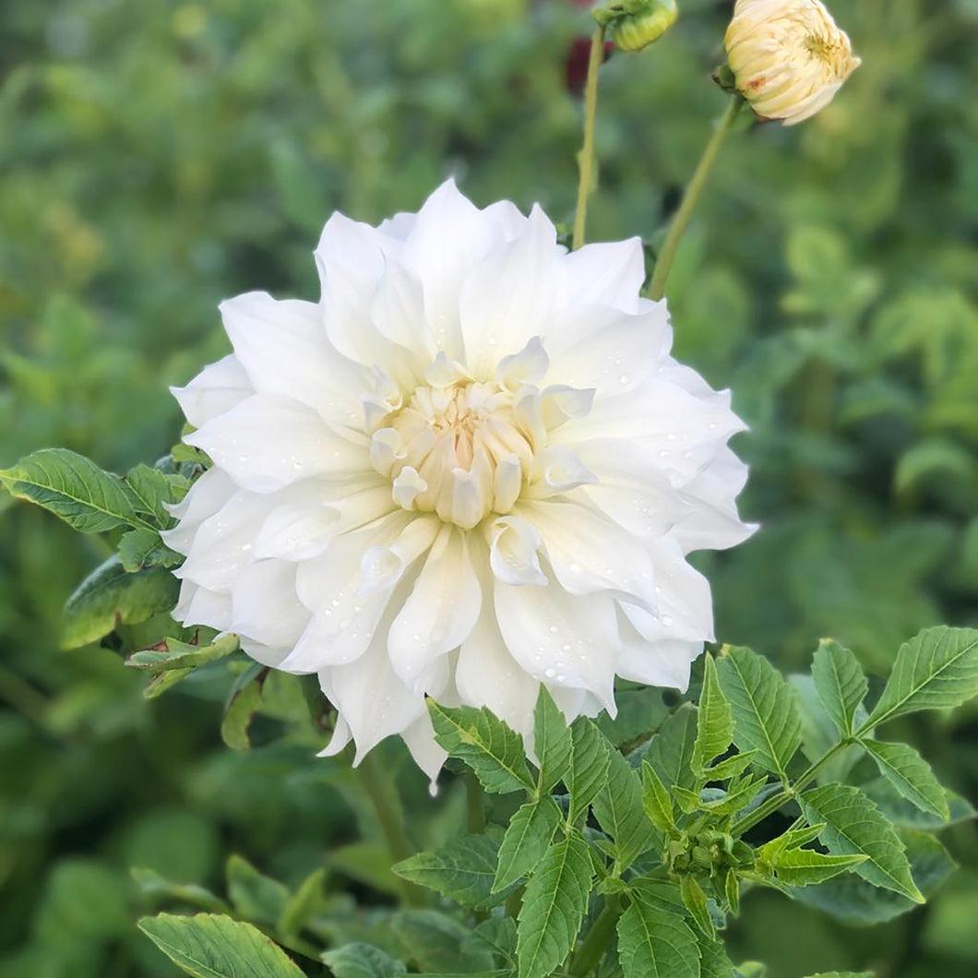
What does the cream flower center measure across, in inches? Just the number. 2.0
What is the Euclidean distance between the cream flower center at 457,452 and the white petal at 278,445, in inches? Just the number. 2.2
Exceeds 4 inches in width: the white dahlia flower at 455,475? yep
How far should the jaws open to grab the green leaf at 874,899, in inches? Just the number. 1.2
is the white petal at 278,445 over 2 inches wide nope
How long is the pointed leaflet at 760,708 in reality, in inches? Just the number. 1.7
